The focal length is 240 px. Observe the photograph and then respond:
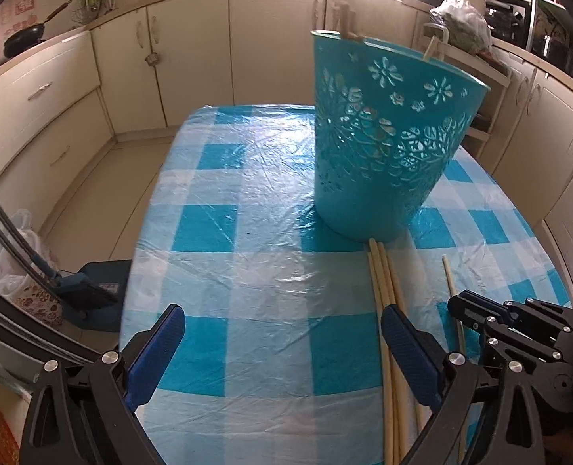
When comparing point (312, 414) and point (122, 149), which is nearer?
point (312, 414)

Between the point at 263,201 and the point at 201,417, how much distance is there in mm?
193

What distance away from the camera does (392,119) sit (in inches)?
4.55

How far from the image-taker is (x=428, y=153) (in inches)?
5.02

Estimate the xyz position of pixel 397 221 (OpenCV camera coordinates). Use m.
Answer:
(0.092, -0.009, 0.186)

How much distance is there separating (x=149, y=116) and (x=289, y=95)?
719 millimetres

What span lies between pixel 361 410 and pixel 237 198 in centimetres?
21.2

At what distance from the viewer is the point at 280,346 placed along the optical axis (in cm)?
15.0

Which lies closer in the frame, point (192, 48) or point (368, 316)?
point (368, 316)

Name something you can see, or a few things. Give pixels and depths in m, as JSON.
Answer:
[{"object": "blue-and-white checked tablecloth", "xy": [252, 218], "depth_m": 0.221}, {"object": "teal cut-out basket", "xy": [386, 139], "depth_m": 0.127}, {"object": "dustpan", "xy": [98, 318], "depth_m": 0.452}]

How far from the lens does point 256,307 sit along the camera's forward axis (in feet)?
0.550

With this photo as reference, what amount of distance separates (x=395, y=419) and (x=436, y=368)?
0.310 feet

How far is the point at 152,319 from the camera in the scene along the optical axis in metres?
0.152

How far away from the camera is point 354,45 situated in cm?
9.4

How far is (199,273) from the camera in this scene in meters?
0.182

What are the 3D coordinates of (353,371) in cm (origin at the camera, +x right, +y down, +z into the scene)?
(4.5, 9.2, 13.9)

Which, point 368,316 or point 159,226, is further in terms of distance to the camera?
point 159,226

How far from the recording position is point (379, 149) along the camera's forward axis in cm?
13.5
